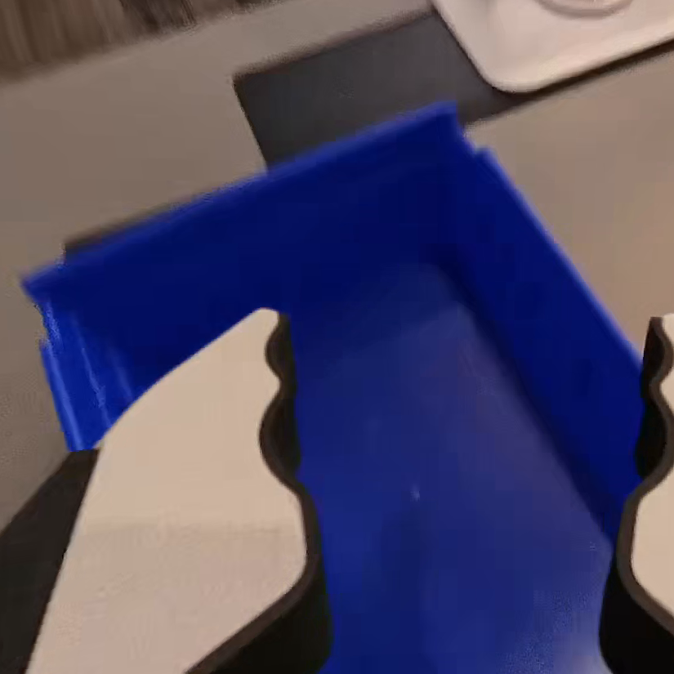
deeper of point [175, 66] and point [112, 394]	point [175, 66]
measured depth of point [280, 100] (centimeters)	48.5
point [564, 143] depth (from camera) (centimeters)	42.3
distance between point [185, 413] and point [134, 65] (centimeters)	48.7
